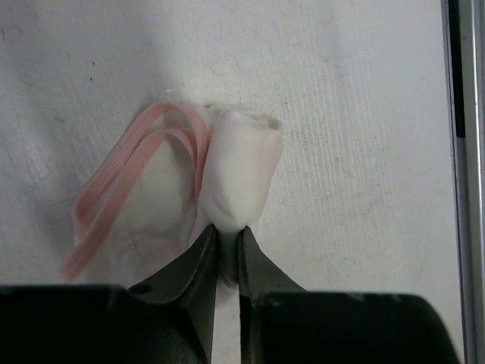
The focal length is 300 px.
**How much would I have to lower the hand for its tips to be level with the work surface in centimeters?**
~1.7 cm

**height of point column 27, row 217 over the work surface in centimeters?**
~0.0 cm

